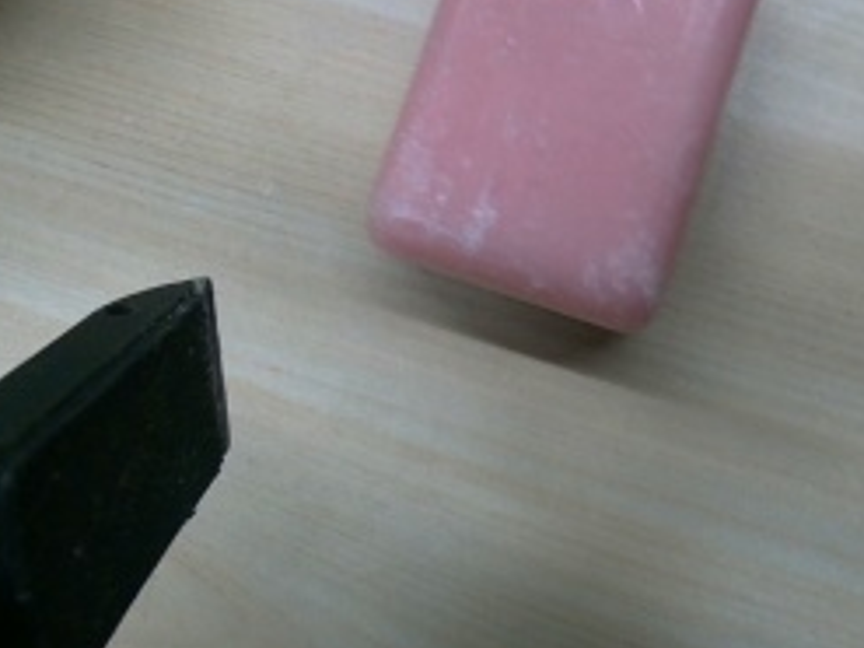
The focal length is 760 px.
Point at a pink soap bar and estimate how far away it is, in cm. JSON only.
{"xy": [550, 145], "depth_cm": 12.5}
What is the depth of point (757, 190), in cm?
15.1
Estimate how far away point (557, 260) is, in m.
0.12
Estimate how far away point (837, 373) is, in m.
0.15
